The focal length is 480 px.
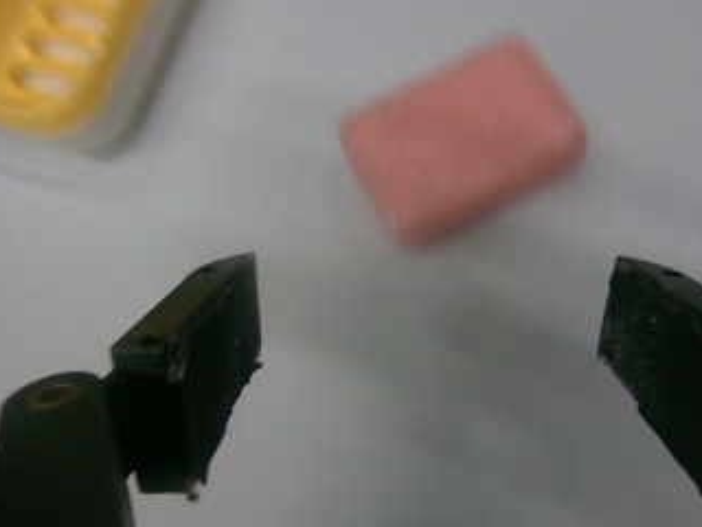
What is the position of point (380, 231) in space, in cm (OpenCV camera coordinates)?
(1.2, -1.3, 18.8)

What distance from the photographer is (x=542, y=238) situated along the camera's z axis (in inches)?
6.92

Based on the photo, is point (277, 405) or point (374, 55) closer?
point (277, 405)

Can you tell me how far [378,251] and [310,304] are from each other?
33 millimetres

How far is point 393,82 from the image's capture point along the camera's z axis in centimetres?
20.2

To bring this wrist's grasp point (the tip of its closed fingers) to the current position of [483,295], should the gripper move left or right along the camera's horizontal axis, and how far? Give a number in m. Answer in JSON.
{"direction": "right", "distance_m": 0.033}

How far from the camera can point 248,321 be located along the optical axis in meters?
0.092

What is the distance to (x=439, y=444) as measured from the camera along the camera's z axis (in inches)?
6.50

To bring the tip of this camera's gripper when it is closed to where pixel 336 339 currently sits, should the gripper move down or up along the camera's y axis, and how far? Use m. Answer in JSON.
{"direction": "down", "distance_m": 0.022}

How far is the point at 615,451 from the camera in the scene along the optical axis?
0.155 m

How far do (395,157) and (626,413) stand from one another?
118mm

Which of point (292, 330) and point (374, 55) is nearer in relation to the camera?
point (292, 330)

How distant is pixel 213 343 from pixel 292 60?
170 millimetres

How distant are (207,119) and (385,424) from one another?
0.488ft

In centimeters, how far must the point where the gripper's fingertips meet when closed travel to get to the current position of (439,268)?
7.1

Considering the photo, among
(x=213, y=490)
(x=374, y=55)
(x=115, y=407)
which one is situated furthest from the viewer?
(x=374, y=55)

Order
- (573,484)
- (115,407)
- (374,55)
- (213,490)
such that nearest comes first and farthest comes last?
(115,407)
(573,484)
(213,490)
(374,55)

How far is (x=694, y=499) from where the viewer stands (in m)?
0.147

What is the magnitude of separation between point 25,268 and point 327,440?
0.489 ft

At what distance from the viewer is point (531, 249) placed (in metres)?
0.176

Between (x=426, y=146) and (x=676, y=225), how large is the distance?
0.098 meters

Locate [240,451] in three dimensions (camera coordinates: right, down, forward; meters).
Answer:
(-0.040, 0.069, 0.177)

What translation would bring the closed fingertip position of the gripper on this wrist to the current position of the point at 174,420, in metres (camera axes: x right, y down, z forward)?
(-0.042, 0.016, -0.041)

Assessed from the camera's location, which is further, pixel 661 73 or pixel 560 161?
pixel 661 73

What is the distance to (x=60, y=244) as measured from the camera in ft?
0.693

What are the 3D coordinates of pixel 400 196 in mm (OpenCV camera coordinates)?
(17, -23, 160)

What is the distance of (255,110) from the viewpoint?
21.1 centimetres
